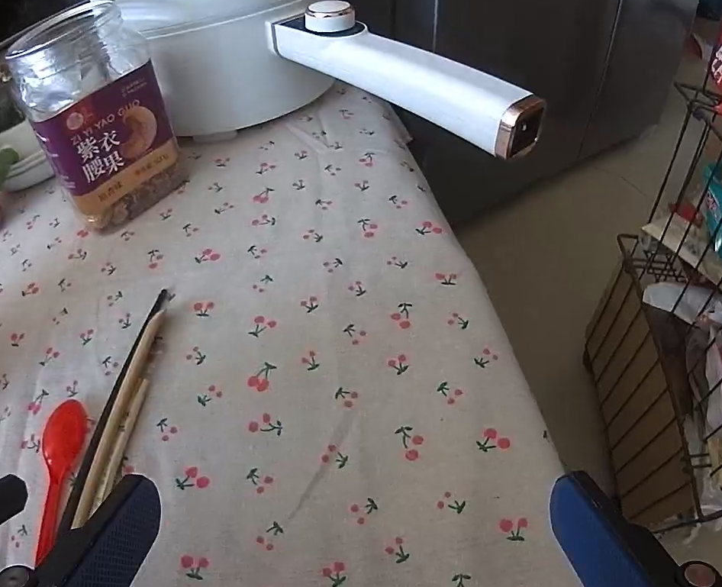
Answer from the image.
Operator: Can you tell me which is farther away, the surface at <699, 231> or the surface at <343, 443>?
Robot: the surface at <699, 231>
Operator: How far does the surface at <459, 502> lie from the point of view of this shot?
Robot: 19.7 cm
Operator: quick check: the surface at <552, 574> or the surface at <687, 149> closer to cam?
Robot: the surface at <552, 574>
Operator: distance camera the surface at <191, 446>
Robot: 22.3 cm
Operator: How far is the surface at <101, 405> from where the picture was taken?
Robot: 23.8 cm
Operator: Checking: how far is the surface at <687, 149> from the surface at <343, 443>?
Robot: 123.0 cm
Operator: What distance separates the surface at <699, 231> from the surface at <552, 574>?
Robot: 30.7 cm
